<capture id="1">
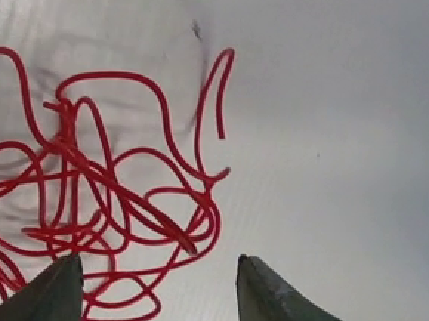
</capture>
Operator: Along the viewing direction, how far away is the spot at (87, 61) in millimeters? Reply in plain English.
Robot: Looks like 178 millimeters.
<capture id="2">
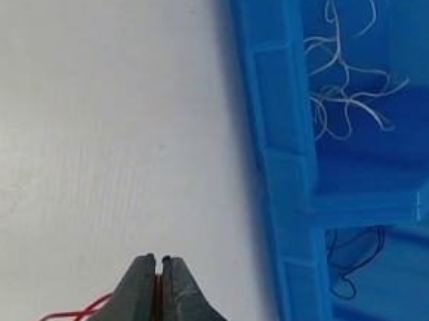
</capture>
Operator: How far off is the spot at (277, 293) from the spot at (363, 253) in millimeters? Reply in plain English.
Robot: They're about 140 millimeters apart.
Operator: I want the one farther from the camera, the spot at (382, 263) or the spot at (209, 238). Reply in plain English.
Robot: the spot at (382, 263)
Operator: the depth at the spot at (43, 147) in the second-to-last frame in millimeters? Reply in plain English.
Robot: It's roughly 180 millimeters from the lens.
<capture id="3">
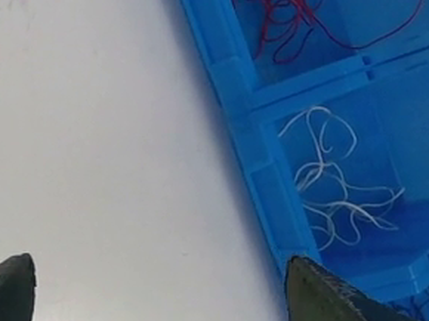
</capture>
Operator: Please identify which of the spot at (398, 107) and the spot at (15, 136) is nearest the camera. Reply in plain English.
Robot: I'd say the spot at (15, 136).
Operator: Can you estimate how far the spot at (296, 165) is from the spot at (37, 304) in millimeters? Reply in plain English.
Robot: It comes to 267 millimeters.
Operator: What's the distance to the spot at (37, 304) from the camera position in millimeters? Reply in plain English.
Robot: Roughly 353 millimeters.
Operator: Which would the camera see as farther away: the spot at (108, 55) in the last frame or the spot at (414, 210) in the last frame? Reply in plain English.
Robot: The spot at (414, 210) in the last frame lies farther out.
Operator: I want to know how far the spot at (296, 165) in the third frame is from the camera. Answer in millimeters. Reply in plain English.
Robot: Around 527 millimeters.
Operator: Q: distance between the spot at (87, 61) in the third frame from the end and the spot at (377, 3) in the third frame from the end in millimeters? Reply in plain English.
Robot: 123 millimeters
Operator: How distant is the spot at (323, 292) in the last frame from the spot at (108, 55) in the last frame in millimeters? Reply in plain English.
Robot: Estimated: 341 millimeters.
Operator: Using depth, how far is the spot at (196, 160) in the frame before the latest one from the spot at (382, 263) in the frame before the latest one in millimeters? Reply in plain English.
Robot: It's about 265 millimeters.
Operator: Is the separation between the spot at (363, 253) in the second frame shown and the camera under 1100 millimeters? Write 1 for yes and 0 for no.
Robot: 1
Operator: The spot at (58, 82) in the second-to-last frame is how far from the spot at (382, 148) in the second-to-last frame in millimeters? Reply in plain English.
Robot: 246 millimeters or so.
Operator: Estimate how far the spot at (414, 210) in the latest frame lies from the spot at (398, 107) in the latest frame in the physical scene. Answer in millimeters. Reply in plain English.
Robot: roughly 105 millimeters
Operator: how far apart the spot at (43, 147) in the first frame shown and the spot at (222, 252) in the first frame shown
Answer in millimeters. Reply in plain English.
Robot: Around 99 millimeters, point to point.
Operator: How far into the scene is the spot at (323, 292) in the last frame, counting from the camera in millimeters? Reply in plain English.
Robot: 116 millimeters from the camera.
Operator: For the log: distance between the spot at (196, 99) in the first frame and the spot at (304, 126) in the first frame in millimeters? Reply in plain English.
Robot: Just about 57 millimeters.
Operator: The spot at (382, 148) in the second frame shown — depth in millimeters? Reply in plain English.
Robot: 432 millimeters from the camera.
